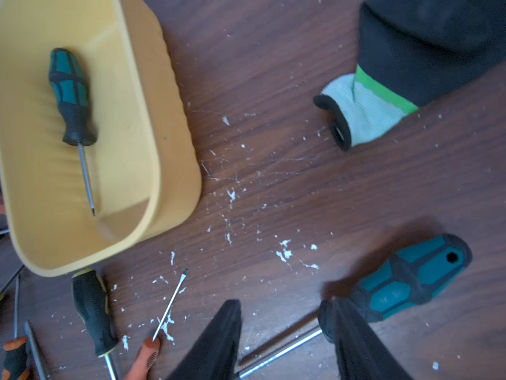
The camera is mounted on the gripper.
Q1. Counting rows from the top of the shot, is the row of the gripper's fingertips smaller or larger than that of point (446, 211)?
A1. larger

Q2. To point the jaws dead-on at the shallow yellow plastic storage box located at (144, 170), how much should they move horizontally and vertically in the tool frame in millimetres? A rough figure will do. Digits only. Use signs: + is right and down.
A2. (-154, -2)

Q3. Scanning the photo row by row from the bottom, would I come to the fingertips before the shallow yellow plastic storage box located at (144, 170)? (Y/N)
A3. Y

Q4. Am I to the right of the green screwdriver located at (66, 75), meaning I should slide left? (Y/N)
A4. Y

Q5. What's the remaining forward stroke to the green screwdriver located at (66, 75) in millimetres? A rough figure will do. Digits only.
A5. 190

